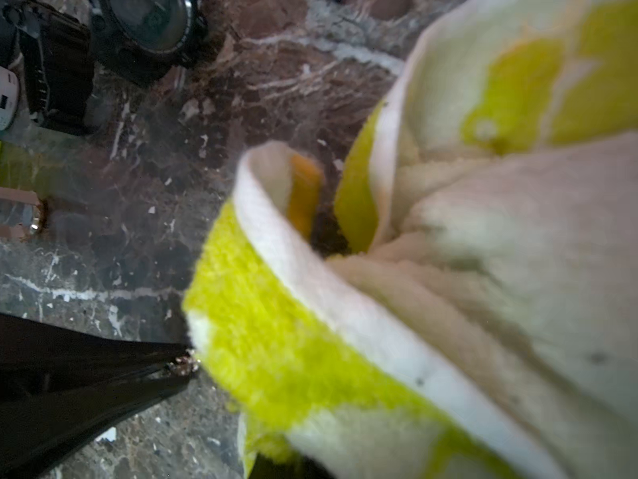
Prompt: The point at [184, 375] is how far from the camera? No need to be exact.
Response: 116 mm

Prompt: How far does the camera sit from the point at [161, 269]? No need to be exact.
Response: 144 mm

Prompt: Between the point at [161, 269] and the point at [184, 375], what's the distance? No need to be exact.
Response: 57 mm

